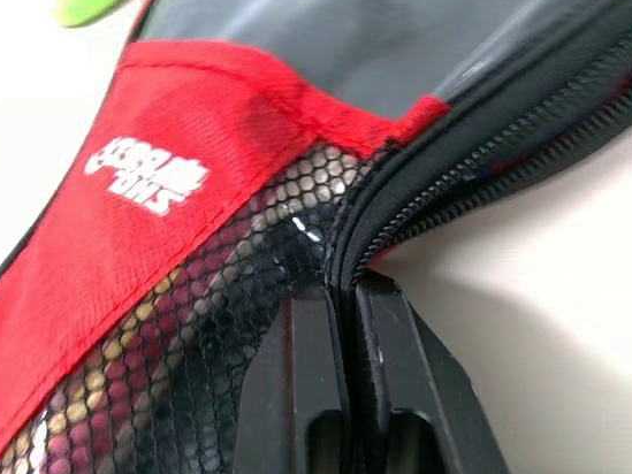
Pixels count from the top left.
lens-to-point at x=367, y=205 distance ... 8.5 cm
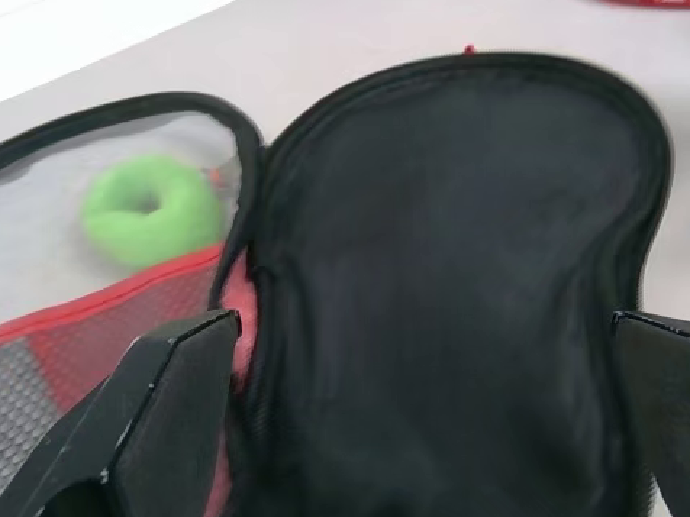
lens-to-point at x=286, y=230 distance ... 22.3 cm
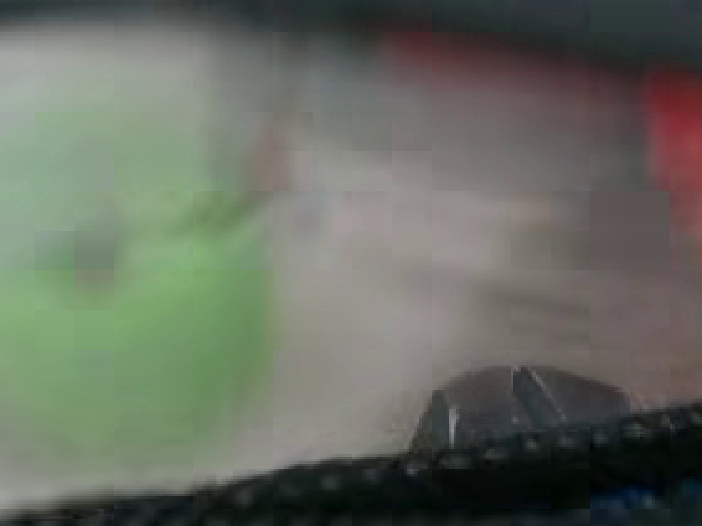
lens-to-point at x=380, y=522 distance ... 8.0 cm
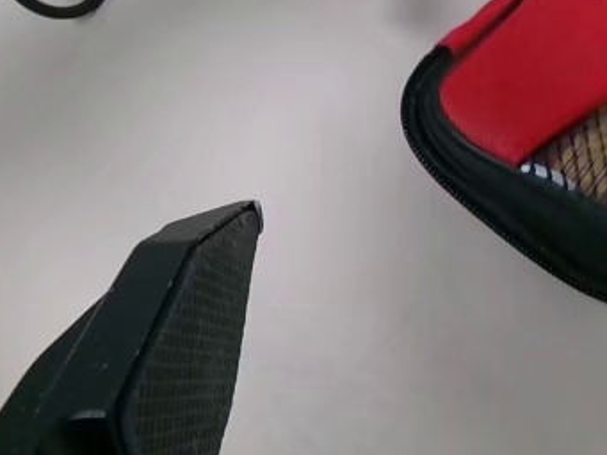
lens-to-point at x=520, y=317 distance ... 19.8 cm
